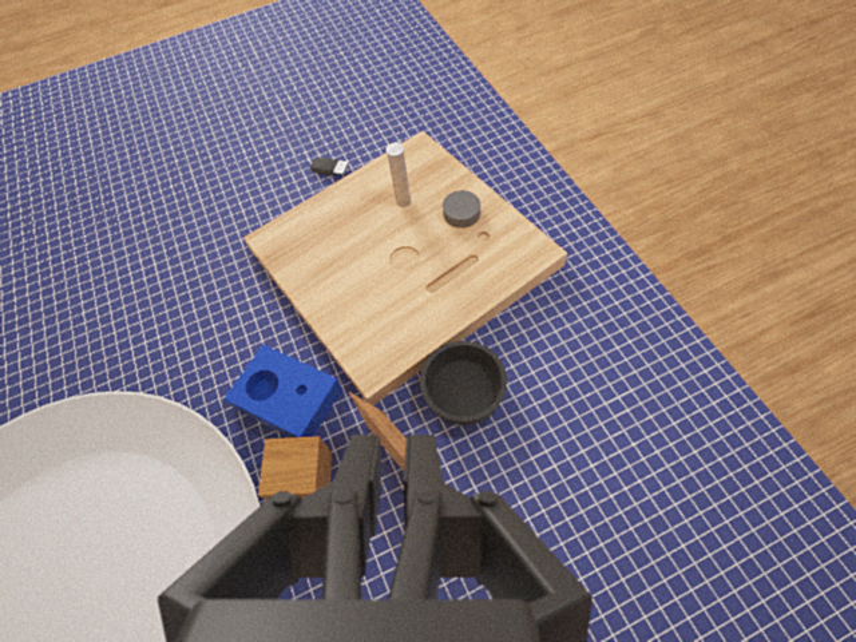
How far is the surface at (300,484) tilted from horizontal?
Approximately 0°
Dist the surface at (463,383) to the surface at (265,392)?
Approximately 14.3 cm
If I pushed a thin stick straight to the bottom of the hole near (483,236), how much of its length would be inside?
Approximately 0.4 cm
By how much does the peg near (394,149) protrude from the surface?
Approximately 5.7 cm
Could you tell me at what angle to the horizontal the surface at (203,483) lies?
Approximately 23°
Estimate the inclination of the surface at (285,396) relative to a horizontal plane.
Approximately 0°
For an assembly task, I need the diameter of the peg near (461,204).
Approximately 3.1 cm
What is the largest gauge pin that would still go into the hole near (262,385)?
Approximately 2.4 cm
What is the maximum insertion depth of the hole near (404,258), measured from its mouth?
Approximately 0.3 cm
